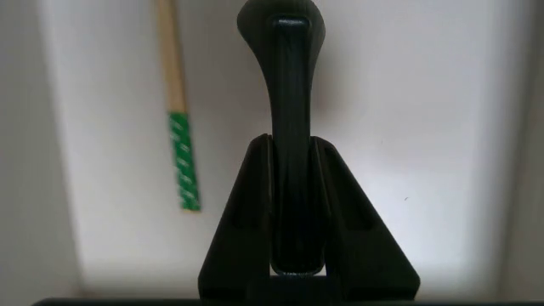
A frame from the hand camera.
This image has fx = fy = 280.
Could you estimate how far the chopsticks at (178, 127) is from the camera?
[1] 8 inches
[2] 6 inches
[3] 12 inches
1

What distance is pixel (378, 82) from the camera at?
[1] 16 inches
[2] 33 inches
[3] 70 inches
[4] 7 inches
4

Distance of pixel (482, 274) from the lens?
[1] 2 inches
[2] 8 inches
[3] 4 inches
2

